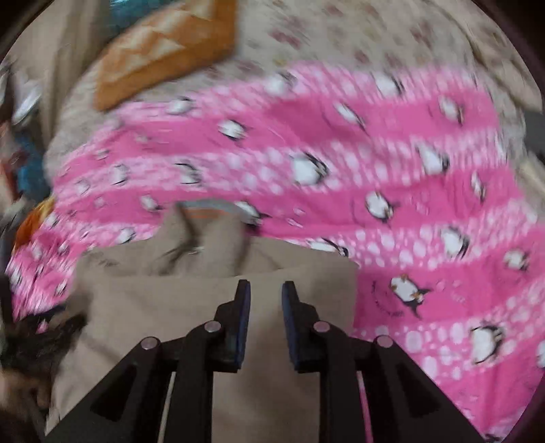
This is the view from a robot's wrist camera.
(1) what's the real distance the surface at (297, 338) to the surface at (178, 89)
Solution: About 41.9 cm.
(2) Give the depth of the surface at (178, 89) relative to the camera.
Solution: The surface at (178, 89) sits about 30.0 cm away.
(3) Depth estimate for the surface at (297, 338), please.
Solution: Close to 7.4 cm.
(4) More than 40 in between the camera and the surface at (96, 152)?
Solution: No.
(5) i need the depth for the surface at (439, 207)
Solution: Its depth is about 21.2 cm.
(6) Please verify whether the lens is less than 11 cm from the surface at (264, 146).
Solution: No.
